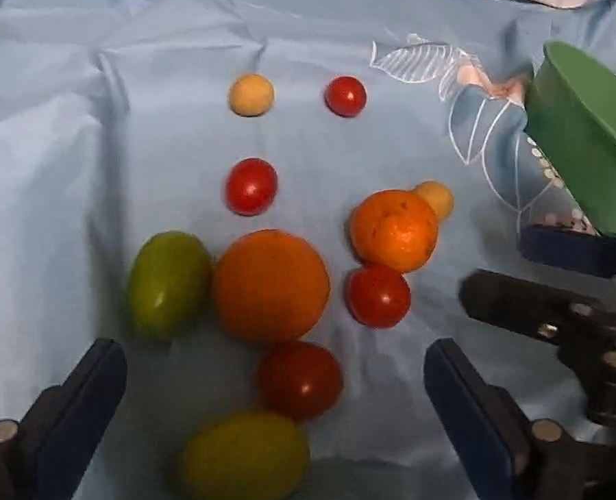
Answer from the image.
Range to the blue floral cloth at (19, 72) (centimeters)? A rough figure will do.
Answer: 19
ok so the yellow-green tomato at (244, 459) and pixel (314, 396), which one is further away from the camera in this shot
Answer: pixel (314, 396)
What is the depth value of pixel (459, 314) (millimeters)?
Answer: 204
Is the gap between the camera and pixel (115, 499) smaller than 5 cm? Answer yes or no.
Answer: No
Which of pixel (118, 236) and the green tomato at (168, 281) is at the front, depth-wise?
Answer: green tomato at (168, 281)
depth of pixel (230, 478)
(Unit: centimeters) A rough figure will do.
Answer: 11
